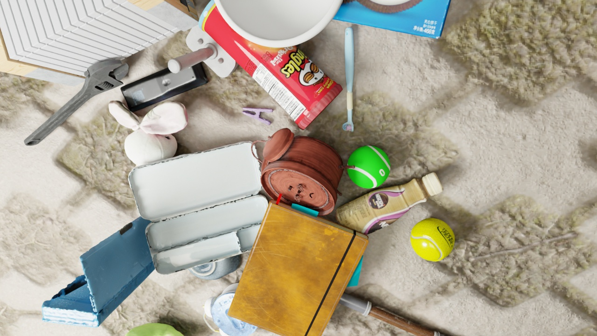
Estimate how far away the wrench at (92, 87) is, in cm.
71.6
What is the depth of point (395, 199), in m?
0.638
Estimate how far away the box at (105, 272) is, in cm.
68.0
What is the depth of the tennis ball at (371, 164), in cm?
65.3
